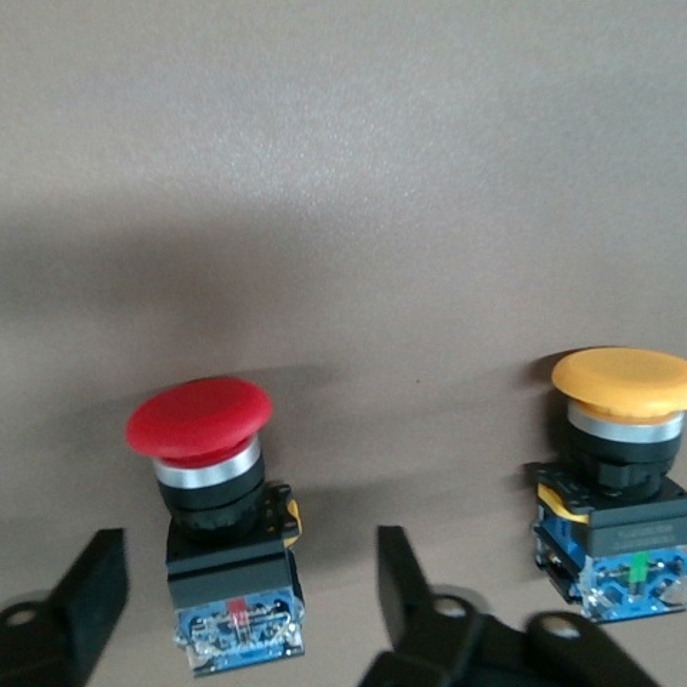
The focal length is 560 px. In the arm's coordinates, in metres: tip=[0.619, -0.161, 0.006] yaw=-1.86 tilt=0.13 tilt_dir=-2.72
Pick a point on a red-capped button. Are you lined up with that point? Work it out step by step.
Red-capped button: at (208, 503)
Spot straight below the gripper: (250, 547)
Offset right in the image ≈ -0.011 m
Offset up in the image ≈ 0.025 m
Image right, in the arm's axes = (cos(yaw), sin(yaw)) = (cos(-1.86), sin(-1.86)) = (-0.285, -0.958)
Image up, in the arm's axes = (-sin(yaw), cos(yaw)) = (0.958, -0.285)
Move = offset right · image right + offset up · image up = -0.011 · (-0.285, -0.958) + 0.025 · (0.958, -0.285) = (0.027, 0.003) m
Goal = tip + move = (0.619, -0.161) + (0.027, 0.003) = (0.646, -0.158) m
Distance to move = √(0.027² + 0.003²) = 0.027 m
Lined up (within 0.02 m)? 0.027 ≥ 0.02, so no
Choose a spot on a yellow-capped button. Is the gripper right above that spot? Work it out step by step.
Yellow-capped button: at (623, 464)
Spot straight below the gripper: (250, 547)
Offset right in the image ≈ 0.101 m
Offset up in the image ≈ 0.029 m
Image right, in the arm's axes = (cos(yaw), sin(yaw)) = (cos(-1.86), sin(-1.86)) = (-0.285, -0.958)
Image up, in the arm's axes = (-sin(yaw), cos(yaw)) = (0.958, -0.285)
Move = offset right · image right + offset up · image up = 0.101 · (-0.285, -0.958) + 0.029 · (0.958, -0.285) = (-0.001, -0.105) m
Goal = tip + move = (0.619, -0.161) + (-0.001, -0.105) = (0.618, -0.266) m
Distance to move = √((-0.001)² + (-0.105)²) = 0.105 m
Lined up (within 0.02 m)? 0.105 ≥ 0.02, so no
